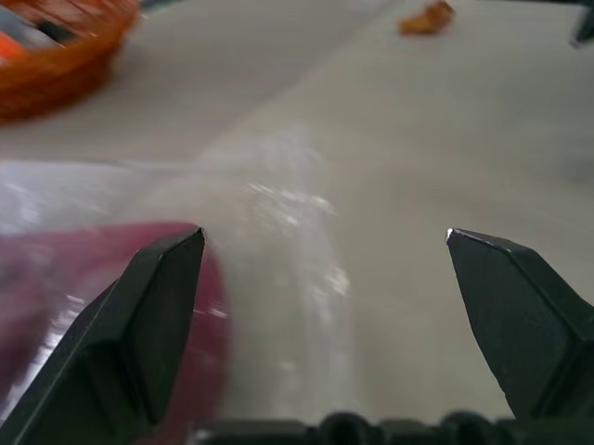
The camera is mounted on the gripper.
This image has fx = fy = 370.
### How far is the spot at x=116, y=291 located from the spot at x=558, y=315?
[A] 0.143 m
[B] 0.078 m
B

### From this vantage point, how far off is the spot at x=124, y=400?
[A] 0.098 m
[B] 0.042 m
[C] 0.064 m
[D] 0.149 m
C

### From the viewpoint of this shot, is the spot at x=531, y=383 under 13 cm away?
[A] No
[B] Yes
B

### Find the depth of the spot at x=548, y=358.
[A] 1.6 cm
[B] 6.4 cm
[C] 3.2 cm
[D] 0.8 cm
B

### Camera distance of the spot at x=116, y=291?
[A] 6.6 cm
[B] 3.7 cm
A

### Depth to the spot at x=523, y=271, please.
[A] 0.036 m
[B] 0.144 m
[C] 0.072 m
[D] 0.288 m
C

